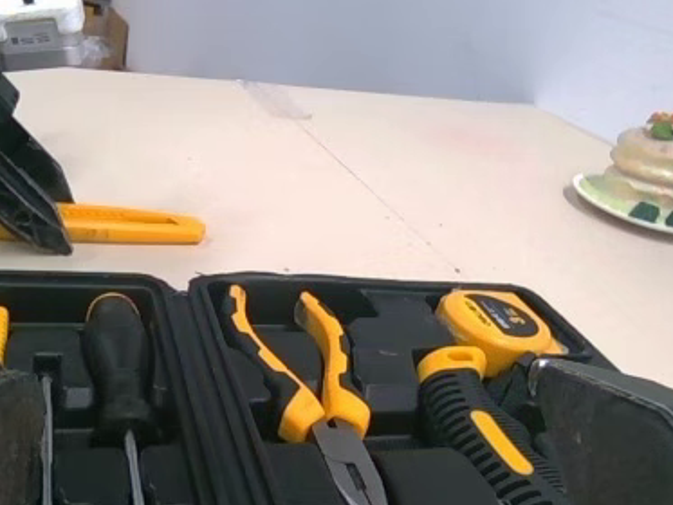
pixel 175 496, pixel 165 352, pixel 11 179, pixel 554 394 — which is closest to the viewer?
pixel 554 394

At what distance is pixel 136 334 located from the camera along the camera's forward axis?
10.59 inches

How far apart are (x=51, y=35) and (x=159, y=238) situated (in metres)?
0.119

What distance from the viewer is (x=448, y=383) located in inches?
11.31

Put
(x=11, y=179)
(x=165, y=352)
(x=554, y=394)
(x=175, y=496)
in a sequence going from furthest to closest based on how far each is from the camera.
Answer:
(x=11, y=179) → (x=165, y=352) → (x=175, y=496) → (x=554, y=394)

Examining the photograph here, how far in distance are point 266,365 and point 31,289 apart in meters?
0.104

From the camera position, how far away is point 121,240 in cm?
38.3

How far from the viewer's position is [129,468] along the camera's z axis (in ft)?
0.708

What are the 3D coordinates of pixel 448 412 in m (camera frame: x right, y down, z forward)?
(0.042, 0.061, 0.272)

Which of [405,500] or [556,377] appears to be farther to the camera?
[405,500]

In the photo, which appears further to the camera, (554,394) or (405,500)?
(405,500)

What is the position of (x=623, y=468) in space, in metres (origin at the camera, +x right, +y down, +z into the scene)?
(0.032, 0.024, 0.082)

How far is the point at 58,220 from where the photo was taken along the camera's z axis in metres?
0.357

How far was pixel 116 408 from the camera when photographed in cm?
23.2

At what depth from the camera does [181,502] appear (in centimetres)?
20.6

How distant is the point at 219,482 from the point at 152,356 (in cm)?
7.5

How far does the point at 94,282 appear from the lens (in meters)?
0.294

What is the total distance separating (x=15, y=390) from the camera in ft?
0.282

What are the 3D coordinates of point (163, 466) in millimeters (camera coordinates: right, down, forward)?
(-56, 68, 218)

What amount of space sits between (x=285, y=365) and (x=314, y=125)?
0.425 meters

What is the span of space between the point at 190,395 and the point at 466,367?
0.392 ft

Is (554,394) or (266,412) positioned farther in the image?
(266,412)
